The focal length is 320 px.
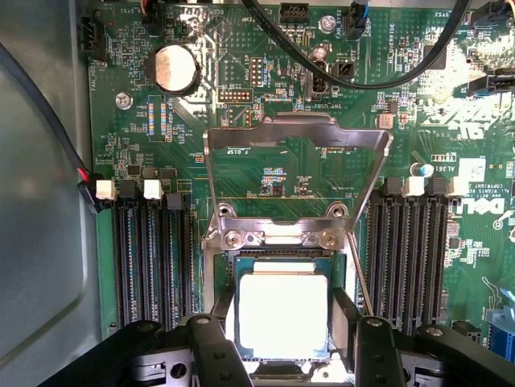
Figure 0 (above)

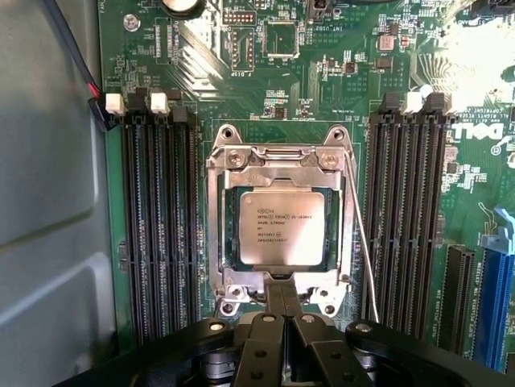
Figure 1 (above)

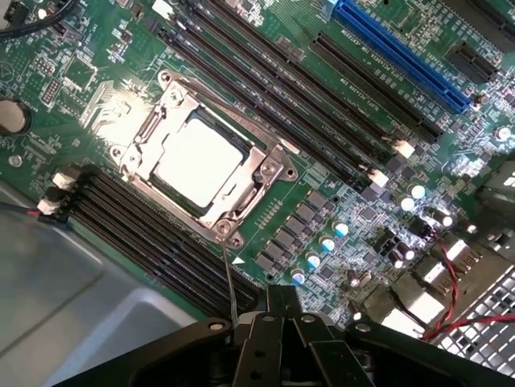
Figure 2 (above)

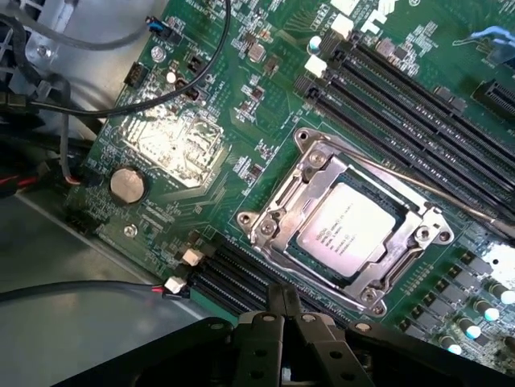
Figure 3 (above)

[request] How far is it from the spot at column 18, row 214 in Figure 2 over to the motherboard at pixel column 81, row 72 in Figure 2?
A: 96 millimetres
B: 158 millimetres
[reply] A
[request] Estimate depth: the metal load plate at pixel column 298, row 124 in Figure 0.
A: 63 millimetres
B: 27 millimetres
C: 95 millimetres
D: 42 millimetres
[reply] C
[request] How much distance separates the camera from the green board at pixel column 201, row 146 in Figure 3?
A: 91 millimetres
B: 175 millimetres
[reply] B
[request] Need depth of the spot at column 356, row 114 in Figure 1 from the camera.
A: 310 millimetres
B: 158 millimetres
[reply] B
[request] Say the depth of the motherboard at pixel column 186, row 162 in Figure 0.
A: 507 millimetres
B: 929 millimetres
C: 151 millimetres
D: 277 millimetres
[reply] C
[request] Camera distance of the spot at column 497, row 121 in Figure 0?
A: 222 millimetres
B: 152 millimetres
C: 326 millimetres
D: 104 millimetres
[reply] B
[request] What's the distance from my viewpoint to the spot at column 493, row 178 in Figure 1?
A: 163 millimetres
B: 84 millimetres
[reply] A
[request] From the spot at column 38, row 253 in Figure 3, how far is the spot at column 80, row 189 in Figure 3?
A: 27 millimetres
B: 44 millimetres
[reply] B
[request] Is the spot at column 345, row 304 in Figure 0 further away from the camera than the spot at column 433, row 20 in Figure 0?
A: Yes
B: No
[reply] B
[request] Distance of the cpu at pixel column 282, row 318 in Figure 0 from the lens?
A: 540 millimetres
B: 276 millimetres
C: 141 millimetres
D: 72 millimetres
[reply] C
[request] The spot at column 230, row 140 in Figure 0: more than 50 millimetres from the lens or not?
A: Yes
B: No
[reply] A
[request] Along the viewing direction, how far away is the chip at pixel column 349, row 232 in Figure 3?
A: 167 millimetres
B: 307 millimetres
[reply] A
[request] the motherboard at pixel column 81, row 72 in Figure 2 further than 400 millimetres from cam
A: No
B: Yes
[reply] A
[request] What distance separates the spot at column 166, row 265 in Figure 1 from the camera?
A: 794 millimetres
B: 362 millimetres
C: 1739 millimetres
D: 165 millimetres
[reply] D
